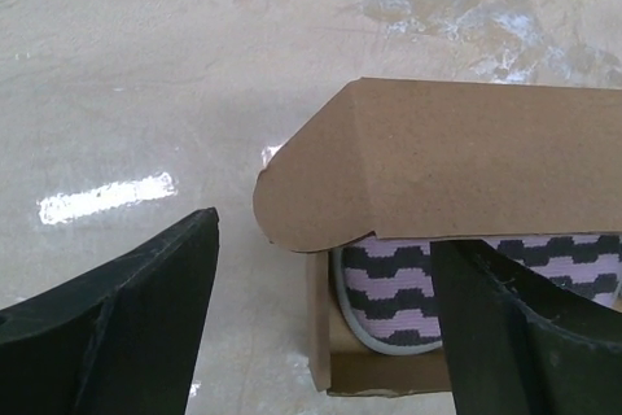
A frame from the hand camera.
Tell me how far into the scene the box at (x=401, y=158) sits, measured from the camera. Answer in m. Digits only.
0.101

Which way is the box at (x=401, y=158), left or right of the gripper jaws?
right

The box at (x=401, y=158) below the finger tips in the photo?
no

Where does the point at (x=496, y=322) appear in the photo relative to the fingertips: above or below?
below

